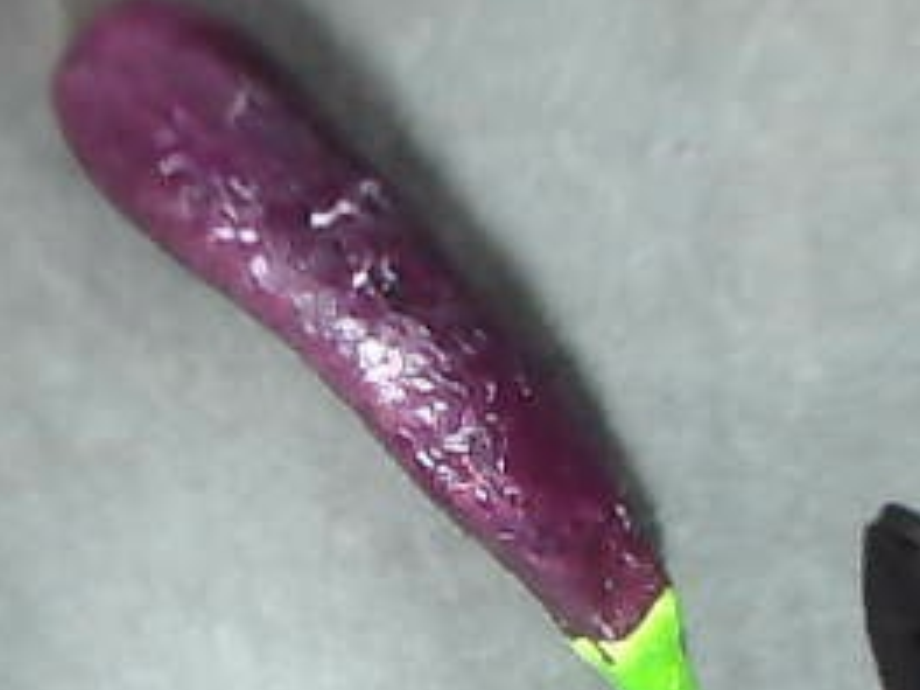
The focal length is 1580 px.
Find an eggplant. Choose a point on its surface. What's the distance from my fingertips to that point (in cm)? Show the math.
Where the fingertips would meet: at (399, 565), depth ≈ 13.3 cm
Eggplant: at (358, 327), depth ≈ 27.1 cm
Ahead = object depth - fingertip depth = 27.1 - 13.3 = 13.8 cm
Right of the fingertips ≈ -0.7 cm
Down from the fingertips ≈ -1.3 cm
Total distance = √(ahead² + right² + down²) = √(13.8² + (-0.7)² + (-1.3)²) = 13.9 cm
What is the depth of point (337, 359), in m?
0.275
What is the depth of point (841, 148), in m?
0.315
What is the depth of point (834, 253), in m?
0.316
